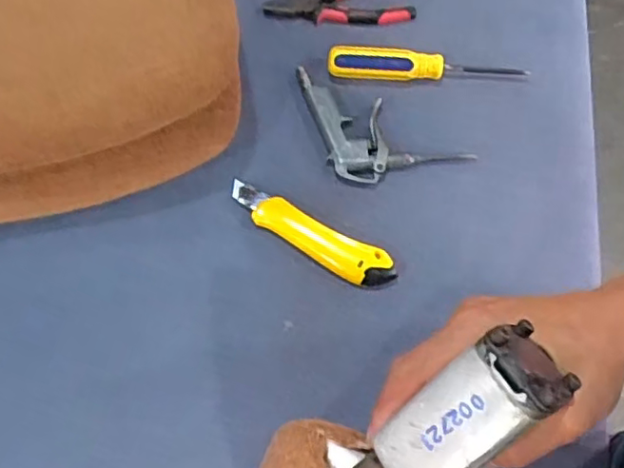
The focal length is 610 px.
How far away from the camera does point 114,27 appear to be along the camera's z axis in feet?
1.634

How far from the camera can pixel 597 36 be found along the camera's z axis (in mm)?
1553

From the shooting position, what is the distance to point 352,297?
1.789 ft

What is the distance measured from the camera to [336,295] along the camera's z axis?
0.547 m

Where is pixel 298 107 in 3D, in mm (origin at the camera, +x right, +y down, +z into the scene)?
(-14, -126, 611)

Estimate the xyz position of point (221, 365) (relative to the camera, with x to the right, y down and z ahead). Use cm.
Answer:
(-7.9, 11.4, 53.0)

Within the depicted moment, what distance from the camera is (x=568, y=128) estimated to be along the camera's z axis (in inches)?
24.43

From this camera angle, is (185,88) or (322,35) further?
(322,35)

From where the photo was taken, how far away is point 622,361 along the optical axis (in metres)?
0.301

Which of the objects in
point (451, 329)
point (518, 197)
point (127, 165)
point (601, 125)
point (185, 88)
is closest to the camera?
point (451, 329)

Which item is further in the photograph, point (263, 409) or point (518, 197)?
point (518, 197)

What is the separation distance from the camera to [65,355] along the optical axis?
1.734 ft

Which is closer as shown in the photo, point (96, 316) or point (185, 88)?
point (185, 88)

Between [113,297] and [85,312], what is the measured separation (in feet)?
0.089

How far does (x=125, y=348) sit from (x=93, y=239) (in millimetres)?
104

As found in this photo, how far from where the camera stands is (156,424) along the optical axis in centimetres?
51.8

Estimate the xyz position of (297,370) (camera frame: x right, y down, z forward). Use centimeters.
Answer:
(-1.3, 11.7, 52.6)

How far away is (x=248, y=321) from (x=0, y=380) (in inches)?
8.55

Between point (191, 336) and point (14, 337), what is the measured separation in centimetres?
15.0

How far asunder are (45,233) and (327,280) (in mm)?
259

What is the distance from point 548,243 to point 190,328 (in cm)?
34.4

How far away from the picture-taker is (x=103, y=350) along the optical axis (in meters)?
0.532

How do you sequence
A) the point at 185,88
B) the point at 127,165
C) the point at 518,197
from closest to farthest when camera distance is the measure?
1. the point at 185,88
2. the point at 127,165
3. the point at 518,197
